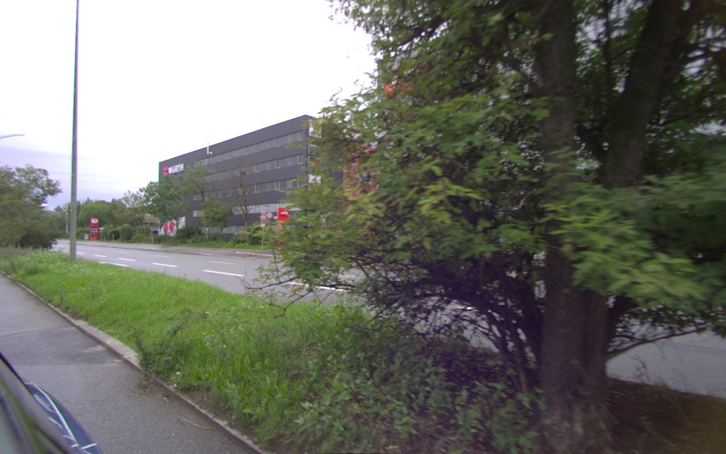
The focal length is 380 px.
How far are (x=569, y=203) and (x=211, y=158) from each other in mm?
50826

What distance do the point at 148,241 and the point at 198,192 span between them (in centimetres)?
1477

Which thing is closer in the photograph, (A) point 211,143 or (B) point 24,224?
(B) point 24,224

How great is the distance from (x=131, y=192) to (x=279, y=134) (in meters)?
69.7

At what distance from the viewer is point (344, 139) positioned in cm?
299

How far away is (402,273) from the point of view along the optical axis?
14464 millimetres

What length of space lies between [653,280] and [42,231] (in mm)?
27149

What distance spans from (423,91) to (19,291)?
11006 mm

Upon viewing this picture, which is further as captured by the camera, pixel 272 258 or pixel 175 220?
pixel 175 220

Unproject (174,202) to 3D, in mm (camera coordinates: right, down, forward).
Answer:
(-22279, -2805, 46074)

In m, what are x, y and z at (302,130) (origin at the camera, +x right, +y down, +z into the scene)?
(-0.41, -0.70, 2.85)

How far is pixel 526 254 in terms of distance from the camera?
6.59 ft

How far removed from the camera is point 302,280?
11553 mm

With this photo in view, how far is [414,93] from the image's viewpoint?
5.34 ft

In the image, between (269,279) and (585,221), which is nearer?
(585,221)

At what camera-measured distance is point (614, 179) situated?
171 centimetres

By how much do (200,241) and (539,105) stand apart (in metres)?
43.2

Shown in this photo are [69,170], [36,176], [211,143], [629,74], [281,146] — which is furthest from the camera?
[211,143]

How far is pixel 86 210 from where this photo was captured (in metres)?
76.5

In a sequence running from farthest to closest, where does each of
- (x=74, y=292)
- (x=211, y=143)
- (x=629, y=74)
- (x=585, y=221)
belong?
(x=211, y=143) → (x=74, y=292) → (x=629, y=74) → (x=585, y=221)

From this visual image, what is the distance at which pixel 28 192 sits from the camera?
74.5 ft

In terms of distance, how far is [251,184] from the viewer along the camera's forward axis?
38.1m

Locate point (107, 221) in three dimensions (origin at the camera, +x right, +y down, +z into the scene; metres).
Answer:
(-43.79, -0.72, 66.18)
